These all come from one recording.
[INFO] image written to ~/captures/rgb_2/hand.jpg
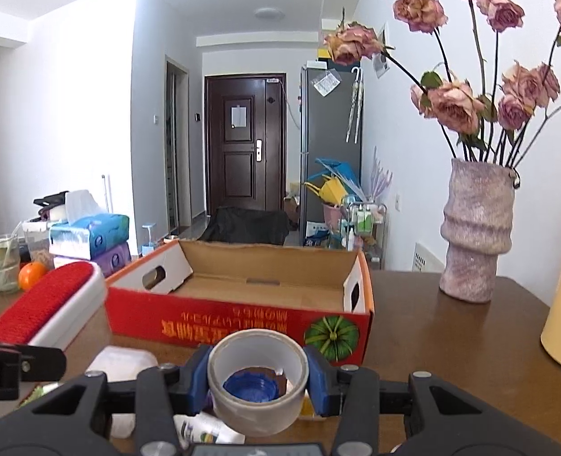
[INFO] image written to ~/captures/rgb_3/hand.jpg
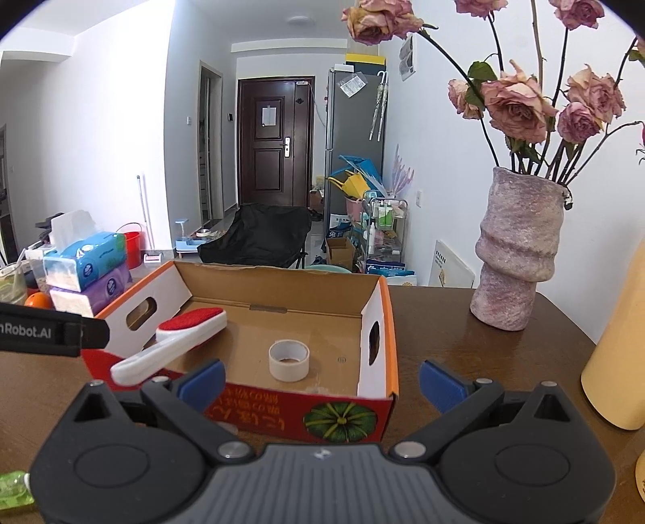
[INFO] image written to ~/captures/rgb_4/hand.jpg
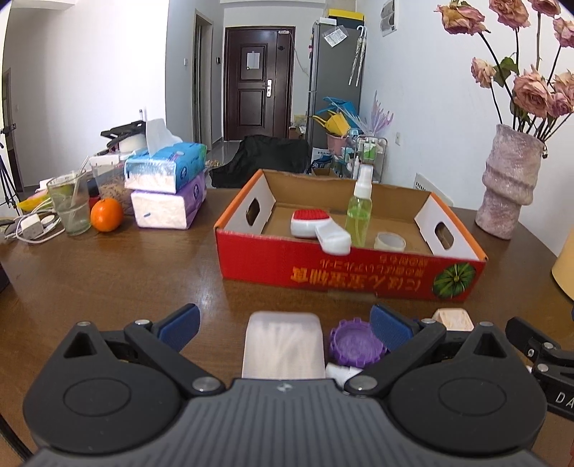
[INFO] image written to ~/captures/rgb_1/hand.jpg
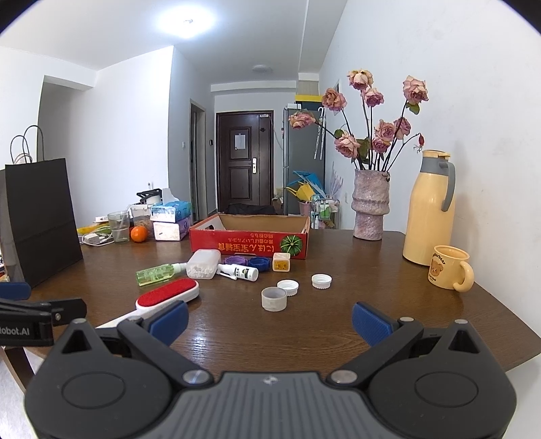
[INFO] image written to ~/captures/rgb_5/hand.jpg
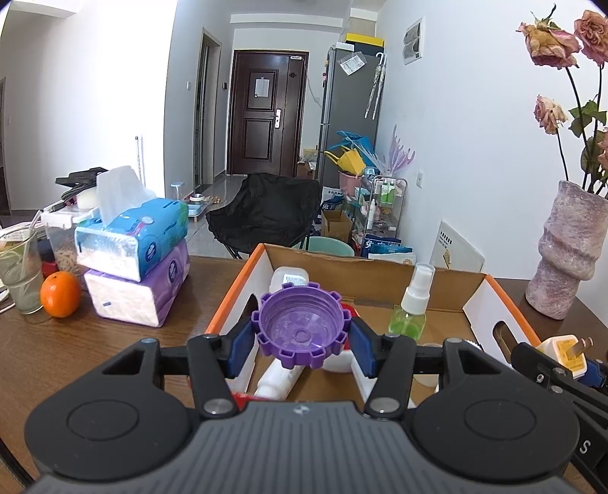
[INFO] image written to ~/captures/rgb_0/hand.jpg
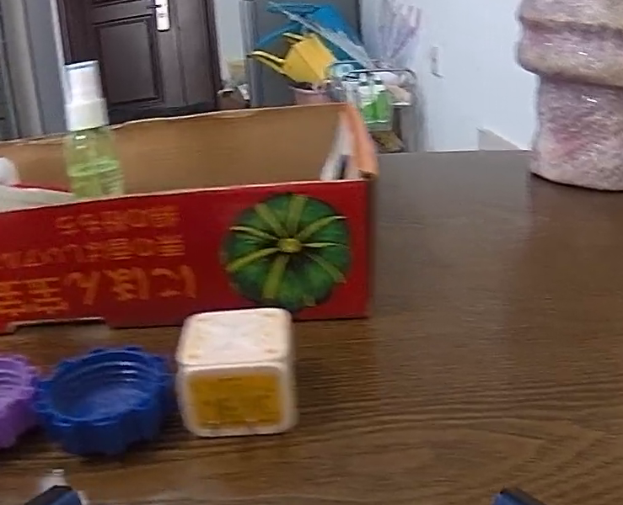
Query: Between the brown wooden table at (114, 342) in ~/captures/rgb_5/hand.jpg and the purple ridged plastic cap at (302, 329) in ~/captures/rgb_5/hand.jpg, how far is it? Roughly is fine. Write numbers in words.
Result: twenty-five centimetres
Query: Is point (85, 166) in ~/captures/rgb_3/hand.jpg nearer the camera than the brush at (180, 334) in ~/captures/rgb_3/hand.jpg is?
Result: no
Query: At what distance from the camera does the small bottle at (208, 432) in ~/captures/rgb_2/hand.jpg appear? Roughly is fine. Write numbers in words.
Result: twenty-one centimetres
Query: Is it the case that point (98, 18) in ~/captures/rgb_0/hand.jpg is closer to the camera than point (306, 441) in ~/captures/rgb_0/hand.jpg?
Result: no
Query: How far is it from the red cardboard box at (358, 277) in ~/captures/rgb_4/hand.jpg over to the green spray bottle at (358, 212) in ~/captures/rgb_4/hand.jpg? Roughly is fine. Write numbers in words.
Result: nine centimetres
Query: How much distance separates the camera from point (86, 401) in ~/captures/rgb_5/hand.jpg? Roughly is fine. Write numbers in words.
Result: five centimetres
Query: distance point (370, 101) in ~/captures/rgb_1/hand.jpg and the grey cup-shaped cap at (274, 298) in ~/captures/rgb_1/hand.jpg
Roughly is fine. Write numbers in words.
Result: fifty-six centimetres
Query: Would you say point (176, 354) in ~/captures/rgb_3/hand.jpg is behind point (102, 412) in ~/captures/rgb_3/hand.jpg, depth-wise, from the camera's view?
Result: yes
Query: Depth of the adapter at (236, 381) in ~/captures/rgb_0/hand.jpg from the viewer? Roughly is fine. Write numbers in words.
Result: twenty-one centimetres
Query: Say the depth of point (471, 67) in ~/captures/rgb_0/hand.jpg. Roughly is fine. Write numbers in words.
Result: one hundred fifty-one centimetres
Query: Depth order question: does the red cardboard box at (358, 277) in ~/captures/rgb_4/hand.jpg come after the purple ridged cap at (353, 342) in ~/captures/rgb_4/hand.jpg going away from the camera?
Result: yes
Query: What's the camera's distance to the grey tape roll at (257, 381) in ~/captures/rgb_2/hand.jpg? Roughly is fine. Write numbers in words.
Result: twenty-nine centimetres
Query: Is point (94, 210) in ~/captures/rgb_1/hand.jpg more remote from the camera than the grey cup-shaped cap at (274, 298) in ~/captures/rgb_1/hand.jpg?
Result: yes
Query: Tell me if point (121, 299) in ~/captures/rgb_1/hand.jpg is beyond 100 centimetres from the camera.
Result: no
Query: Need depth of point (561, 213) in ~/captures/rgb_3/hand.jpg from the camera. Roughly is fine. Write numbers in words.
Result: thirty-one centimetres
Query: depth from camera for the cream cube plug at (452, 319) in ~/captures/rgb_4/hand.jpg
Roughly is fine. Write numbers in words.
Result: twenty-three centimetres
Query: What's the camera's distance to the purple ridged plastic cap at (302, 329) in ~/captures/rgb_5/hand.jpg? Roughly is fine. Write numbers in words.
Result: fifteen centimetres
